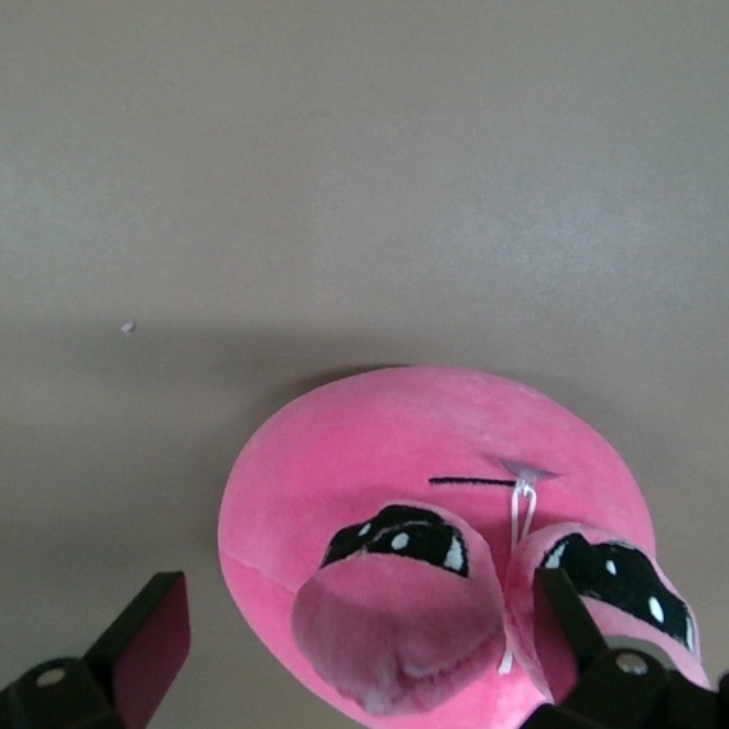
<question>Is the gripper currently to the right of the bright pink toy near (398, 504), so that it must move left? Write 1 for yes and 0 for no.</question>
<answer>0</answer>
